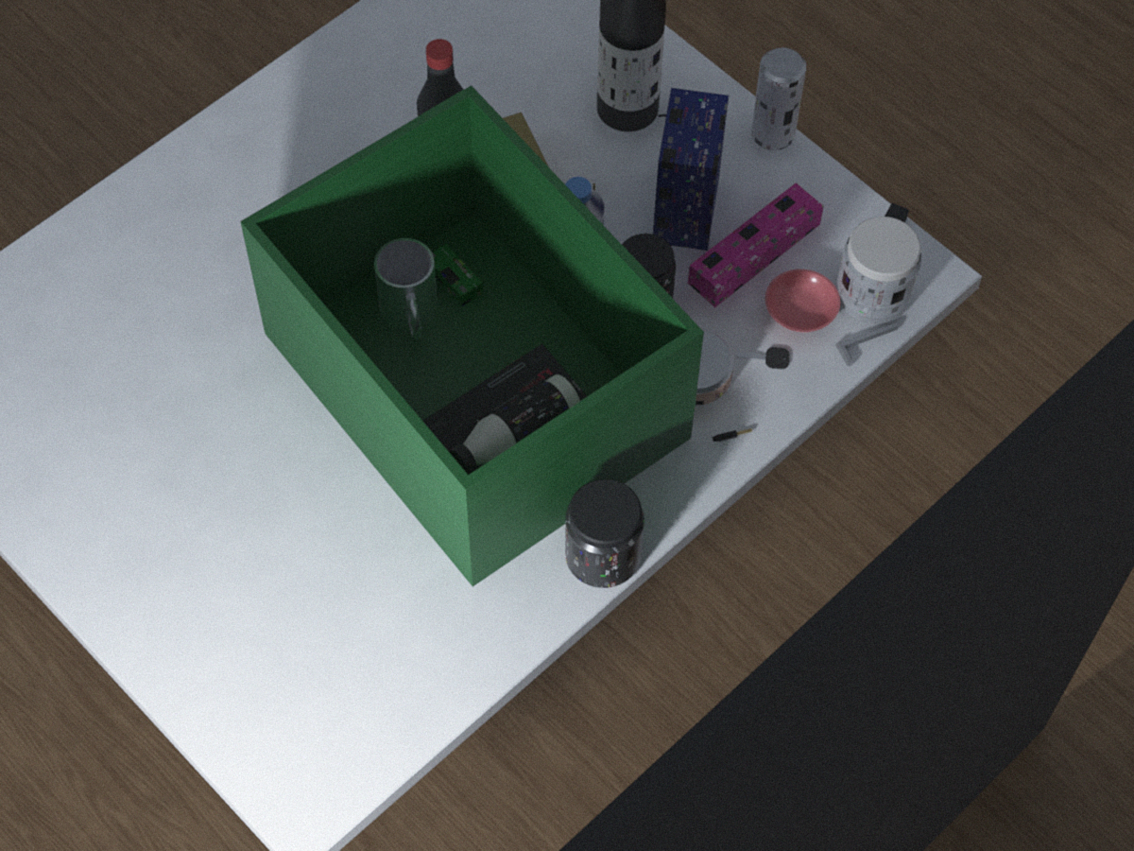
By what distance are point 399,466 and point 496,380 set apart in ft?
0.546

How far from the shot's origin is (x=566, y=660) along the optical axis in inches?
122.67

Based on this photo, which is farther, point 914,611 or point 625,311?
point 625,311

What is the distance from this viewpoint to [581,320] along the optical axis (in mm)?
2363

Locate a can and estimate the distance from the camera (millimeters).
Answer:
(778, 98), 2425 millimeters

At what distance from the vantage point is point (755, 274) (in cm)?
242.0

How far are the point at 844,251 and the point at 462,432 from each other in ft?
1.564

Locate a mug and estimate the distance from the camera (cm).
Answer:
(406, 285), 240.5 cm

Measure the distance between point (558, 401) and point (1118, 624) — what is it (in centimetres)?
128.8

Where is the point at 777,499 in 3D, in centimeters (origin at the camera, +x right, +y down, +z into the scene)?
(32.7, 11.5, 325.3)

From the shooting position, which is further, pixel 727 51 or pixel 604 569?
pixel 727 51

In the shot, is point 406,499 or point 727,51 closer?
point 406,499

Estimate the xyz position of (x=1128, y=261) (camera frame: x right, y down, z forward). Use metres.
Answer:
(0.936, -0.273, 3.482)

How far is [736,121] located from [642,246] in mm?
305

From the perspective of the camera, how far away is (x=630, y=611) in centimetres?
315.7

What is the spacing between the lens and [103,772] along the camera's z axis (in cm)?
302.2

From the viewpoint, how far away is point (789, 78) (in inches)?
94.46

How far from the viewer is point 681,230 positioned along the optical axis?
7.916ft

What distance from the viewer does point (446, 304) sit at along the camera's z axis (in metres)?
2.397
